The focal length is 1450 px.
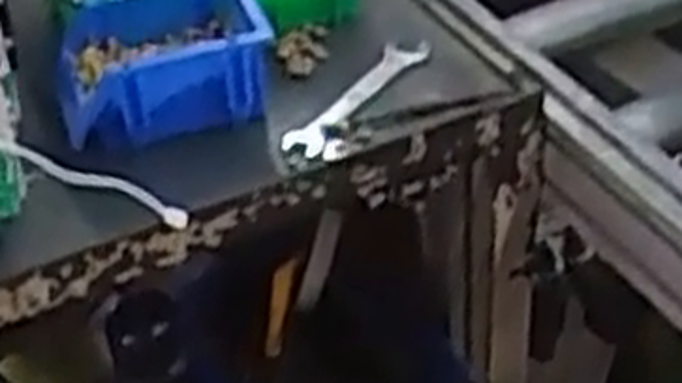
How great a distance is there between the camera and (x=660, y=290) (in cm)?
97.6

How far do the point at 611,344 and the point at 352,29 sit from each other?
0.518m

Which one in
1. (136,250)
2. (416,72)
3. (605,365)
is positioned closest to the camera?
(136,250)

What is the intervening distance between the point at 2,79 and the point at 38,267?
14.8 cm

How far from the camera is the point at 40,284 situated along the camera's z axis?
2.987 feet

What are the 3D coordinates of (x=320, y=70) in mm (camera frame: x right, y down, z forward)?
(-16, -90, 1098)

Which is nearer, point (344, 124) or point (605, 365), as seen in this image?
point (344, 124)

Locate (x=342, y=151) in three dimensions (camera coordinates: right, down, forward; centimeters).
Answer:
(0.1, -2.8, 101.8)

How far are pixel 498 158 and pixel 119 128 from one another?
0.273 m

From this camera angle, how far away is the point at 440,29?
110.1 cm

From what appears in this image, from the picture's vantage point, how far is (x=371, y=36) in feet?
3.678

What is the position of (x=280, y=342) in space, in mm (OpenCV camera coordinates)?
(-57, 143, 1370)

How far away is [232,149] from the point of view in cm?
100.3

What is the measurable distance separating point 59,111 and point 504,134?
0.314 m

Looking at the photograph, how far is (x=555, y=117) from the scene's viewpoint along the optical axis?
1025 millimetres

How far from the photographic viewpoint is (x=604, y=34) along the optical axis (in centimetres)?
119.4

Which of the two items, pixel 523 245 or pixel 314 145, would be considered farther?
pixel 523 245

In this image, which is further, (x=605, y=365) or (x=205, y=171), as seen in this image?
(x=605, y=365)

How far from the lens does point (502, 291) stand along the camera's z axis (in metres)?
1.134

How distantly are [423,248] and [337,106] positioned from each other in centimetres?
32.6

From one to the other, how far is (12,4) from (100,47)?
98mm

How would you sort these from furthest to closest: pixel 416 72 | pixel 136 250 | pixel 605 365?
pixel 605 365, pixel 416 72, pixel 136 250

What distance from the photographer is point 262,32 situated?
40.49 inches
